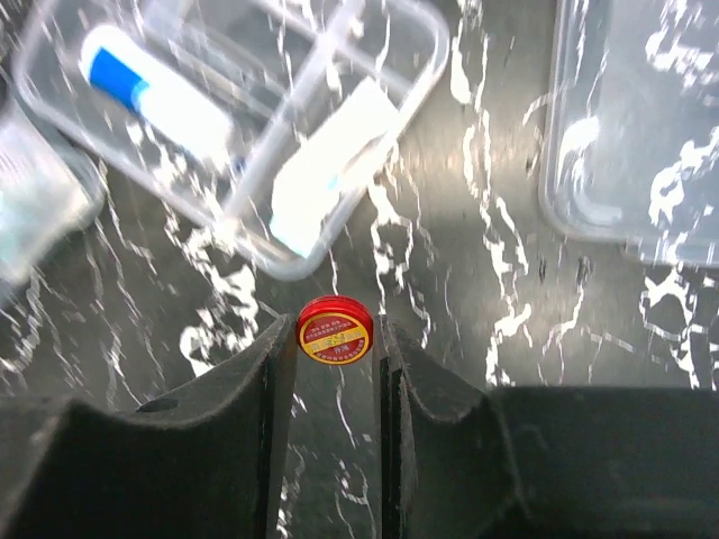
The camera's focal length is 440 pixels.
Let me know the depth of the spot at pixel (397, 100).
about 243 millimeters
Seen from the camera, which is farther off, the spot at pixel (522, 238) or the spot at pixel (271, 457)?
the spot at pixel (522, 238)
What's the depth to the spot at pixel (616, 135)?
about 229 millimeters
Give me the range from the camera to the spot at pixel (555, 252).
about 243 millimeters
